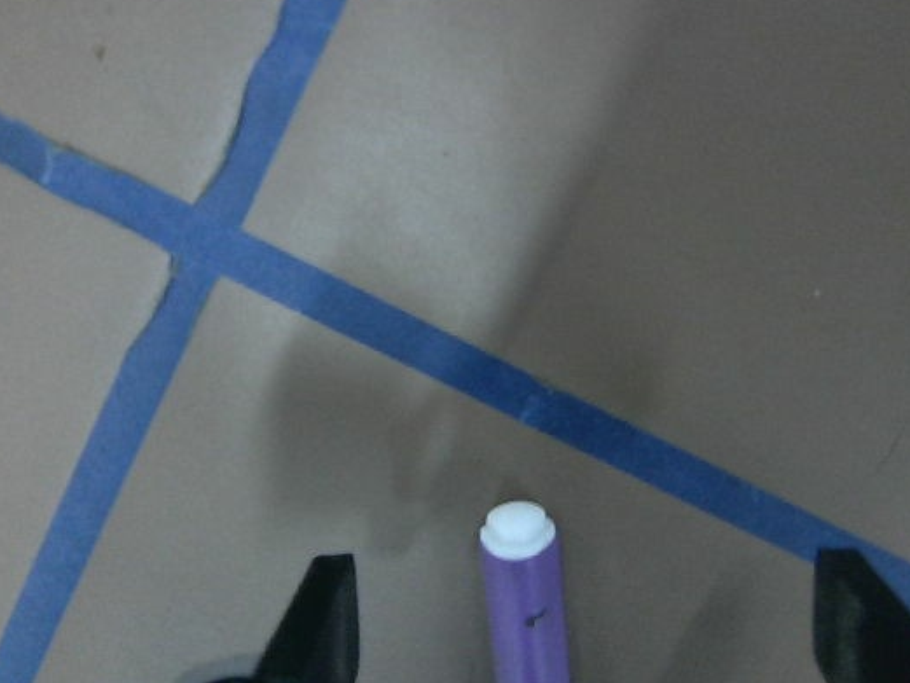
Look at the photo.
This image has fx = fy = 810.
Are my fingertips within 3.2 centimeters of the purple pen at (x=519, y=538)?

Yep.

